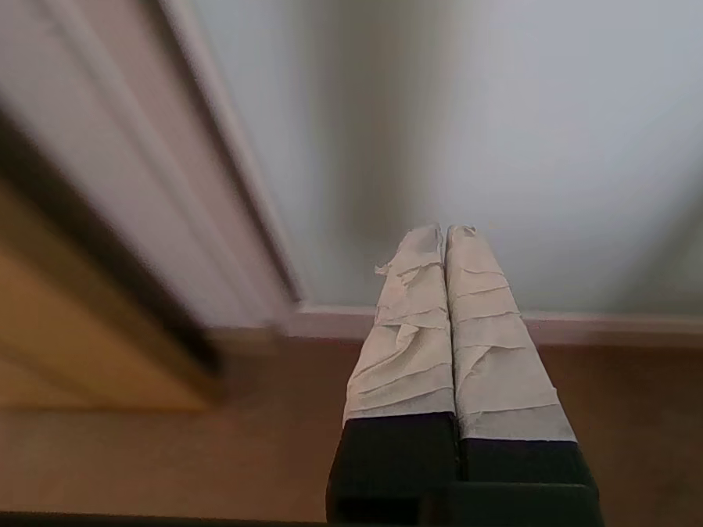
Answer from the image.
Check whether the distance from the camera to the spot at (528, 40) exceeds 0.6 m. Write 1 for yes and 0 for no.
0
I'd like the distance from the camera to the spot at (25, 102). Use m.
0.393
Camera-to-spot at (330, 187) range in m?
0.498
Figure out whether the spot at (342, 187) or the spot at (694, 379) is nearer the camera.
spot at (342, 187)
